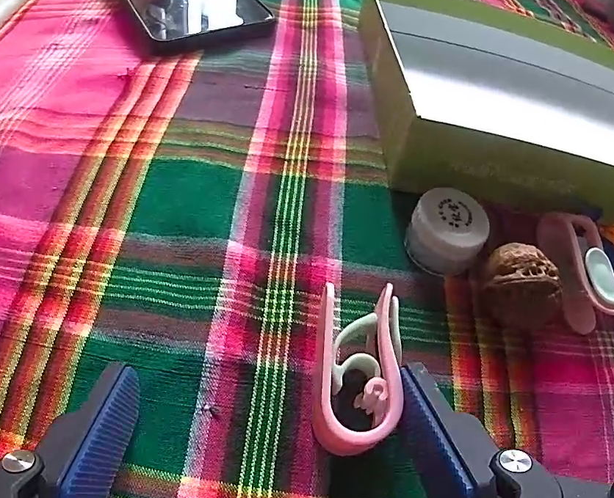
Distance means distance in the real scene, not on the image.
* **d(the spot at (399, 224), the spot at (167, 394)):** 10.1 cm
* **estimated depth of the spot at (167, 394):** 11.8 cm
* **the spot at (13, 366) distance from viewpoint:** 11.3 cm
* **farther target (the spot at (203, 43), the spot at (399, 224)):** The spot at (203, 43)
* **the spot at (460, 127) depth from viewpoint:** 14.8 cm
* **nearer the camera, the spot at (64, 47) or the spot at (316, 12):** The spot at (64, 47)
